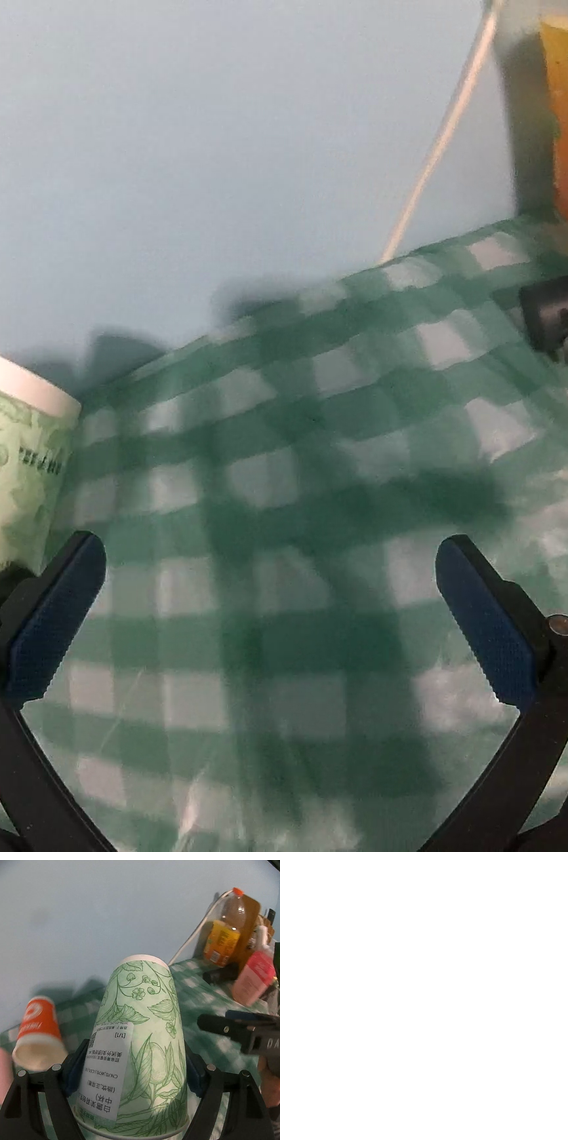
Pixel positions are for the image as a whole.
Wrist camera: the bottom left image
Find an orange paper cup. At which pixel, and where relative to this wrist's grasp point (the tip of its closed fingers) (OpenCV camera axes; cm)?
(37, 1030), offset (-12.2, -0.2, -0.2)

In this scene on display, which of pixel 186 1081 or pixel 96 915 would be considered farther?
pixel 96 915

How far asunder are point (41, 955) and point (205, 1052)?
320 millimetres

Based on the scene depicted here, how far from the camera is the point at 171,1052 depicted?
0.070 meters

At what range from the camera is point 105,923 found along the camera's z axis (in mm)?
182

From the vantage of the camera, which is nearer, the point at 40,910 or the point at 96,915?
the point at 40,910

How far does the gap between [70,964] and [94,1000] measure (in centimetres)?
8.8

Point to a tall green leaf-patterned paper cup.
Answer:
(140, 1032)

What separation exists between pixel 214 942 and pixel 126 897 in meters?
0.263

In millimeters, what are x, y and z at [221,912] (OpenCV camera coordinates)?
(252, -268, 280)

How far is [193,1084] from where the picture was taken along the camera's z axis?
0.224 ft

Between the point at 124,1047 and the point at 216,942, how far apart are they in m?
0.363

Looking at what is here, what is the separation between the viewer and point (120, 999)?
0.286ft

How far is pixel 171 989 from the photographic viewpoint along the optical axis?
105mm

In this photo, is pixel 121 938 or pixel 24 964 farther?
pixel 121 938

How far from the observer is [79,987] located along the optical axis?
24.6 centimetres

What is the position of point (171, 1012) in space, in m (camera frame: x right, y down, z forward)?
(0.022, 0.008, 0.088)

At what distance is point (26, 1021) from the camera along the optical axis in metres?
0.135

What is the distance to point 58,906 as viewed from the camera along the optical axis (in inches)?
4.74
